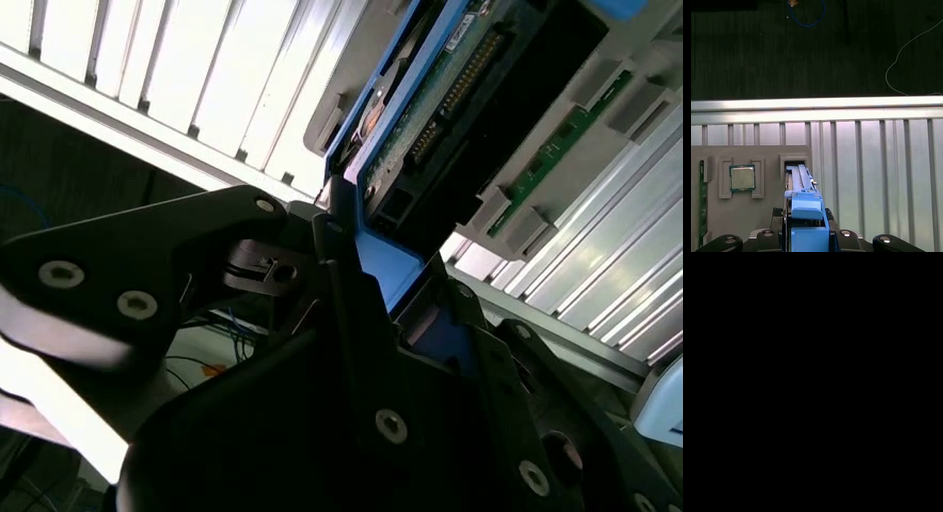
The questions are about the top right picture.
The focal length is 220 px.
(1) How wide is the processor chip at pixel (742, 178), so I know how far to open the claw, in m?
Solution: About 0.036 m
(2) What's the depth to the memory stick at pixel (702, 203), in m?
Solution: About 0.301 m
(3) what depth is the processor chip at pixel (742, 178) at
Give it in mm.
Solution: About 310 mm
